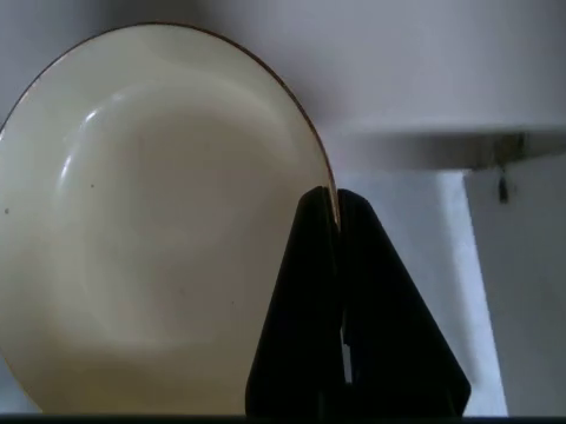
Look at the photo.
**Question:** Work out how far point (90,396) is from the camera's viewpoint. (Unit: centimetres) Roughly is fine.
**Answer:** It's roughly 16 centimetres from the lens.

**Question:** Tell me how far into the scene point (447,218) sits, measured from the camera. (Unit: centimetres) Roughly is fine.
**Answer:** It's about 64 centimetres away.

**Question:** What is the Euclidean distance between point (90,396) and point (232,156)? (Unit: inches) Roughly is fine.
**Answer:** Best guess: 4 inches.

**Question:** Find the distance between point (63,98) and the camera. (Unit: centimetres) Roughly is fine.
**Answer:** It's 16 centimetres away.

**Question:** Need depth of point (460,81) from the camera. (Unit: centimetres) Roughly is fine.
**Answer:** 22 centimetres from the camera.

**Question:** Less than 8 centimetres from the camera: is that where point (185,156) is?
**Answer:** no

